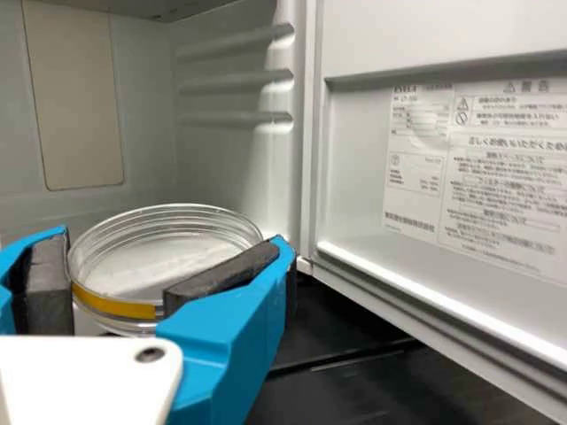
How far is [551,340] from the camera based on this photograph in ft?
0.74

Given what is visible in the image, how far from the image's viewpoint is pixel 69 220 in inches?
22.02

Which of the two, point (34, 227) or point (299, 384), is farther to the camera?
point (34, 227)

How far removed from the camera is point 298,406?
0.30 m

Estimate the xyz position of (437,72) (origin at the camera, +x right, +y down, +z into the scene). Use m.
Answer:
(0.106, -0.093, 0.270)

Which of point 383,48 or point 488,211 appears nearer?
point 488,211

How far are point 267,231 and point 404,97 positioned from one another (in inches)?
9.86

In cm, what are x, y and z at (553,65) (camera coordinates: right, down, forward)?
(14.2, -7.5, 20.8)

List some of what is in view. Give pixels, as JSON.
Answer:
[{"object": "clear petri dish", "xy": [160, 251]}]

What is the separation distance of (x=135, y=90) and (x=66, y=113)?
103 mm

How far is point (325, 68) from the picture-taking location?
0.37 m

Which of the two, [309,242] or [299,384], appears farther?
[309,242]

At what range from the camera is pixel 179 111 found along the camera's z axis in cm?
61.9

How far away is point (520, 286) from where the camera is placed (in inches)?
9.40

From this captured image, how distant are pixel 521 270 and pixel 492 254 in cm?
2.0

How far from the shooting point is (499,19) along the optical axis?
0.751 feet

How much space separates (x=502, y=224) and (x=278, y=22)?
30.5cm

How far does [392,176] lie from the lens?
12.59 inches
